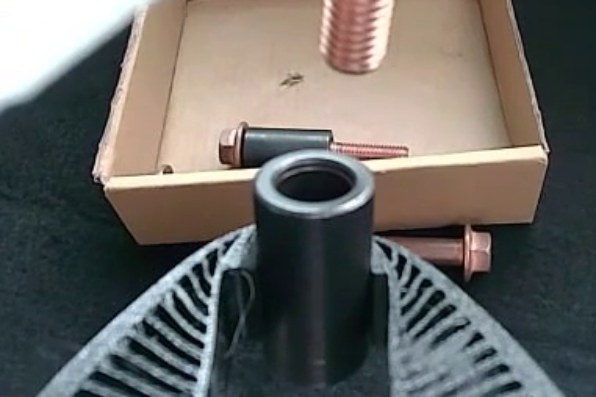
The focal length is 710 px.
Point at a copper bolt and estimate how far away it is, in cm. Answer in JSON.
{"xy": [468, 252], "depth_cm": 24.8}
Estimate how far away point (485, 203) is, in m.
0.259
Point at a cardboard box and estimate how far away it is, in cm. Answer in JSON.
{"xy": [221, 55], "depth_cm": 33.8}
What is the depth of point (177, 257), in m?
0.273
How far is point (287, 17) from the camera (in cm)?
35.3
